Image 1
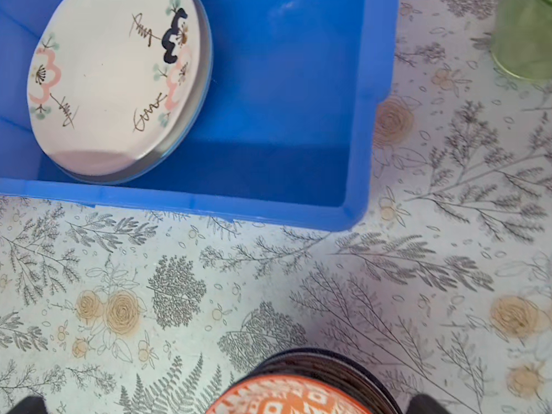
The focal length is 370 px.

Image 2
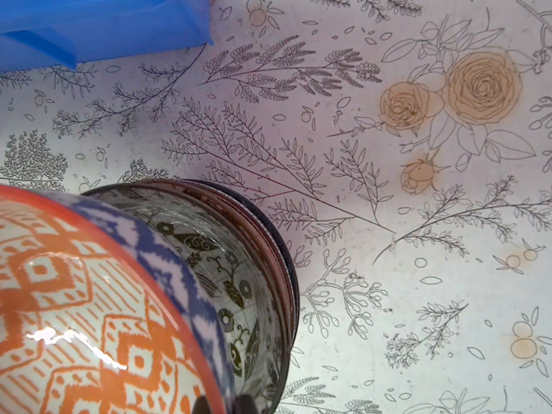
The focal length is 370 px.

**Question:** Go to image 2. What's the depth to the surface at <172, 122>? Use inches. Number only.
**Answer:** 9.8

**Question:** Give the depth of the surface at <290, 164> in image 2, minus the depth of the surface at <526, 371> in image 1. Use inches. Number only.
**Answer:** -1.4

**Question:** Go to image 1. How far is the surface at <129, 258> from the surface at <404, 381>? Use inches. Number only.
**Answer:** 10.1

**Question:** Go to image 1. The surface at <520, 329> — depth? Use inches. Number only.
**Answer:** 11.1

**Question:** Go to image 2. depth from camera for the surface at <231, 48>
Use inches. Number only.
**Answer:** 9.5

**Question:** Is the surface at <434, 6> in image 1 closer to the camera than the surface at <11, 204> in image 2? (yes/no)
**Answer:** no

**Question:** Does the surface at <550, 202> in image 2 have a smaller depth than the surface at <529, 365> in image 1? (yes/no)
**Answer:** yes

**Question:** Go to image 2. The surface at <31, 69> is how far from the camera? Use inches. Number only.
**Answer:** 10.1

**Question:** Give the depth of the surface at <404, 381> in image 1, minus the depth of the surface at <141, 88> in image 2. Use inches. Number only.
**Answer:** 1.6

